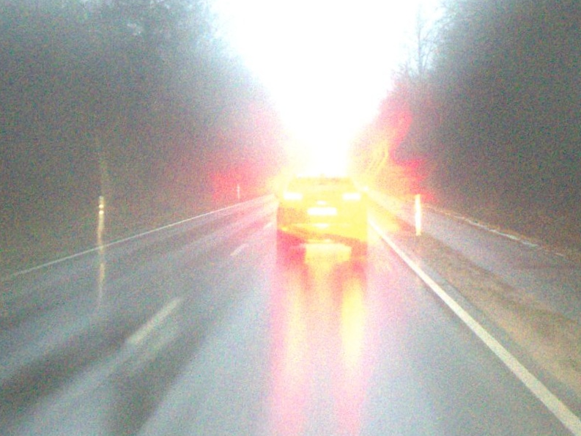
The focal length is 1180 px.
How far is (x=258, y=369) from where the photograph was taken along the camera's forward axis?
30.7 ft

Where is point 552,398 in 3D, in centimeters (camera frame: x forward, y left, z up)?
(835, -185, -122)

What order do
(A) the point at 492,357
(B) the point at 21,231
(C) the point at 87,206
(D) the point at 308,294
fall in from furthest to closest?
(B) the point at 21,231
(C) the point at 87,206
(D) the point at 308,294
(A) the point at 492,357

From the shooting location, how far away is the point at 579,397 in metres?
8.10

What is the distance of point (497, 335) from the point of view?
1139 cm

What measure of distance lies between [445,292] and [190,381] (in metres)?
8.19

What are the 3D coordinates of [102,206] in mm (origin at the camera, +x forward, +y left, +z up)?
(32444, 5113, 307)

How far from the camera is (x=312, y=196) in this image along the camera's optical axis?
850 inches

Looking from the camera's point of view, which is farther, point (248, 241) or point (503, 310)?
point (248, 241)

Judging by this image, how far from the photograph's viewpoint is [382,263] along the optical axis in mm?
21544

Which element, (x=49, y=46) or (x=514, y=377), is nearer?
(x=514, y=377)

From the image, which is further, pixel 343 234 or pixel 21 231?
pixel 21 231

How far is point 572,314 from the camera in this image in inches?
536

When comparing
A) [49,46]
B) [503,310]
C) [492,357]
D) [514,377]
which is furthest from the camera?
[49,46]

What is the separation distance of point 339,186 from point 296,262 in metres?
1.54

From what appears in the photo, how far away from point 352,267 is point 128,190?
12.3 m

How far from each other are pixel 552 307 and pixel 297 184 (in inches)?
316

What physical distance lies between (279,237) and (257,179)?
1083mm

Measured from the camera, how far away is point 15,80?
141 ft

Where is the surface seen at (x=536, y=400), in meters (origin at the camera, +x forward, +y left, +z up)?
(8.68, -1.81, -1.28)

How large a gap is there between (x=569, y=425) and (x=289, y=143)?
14.6 m

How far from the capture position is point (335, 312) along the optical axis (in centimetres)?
2166

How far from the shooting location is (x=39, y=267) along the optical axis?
21.3m
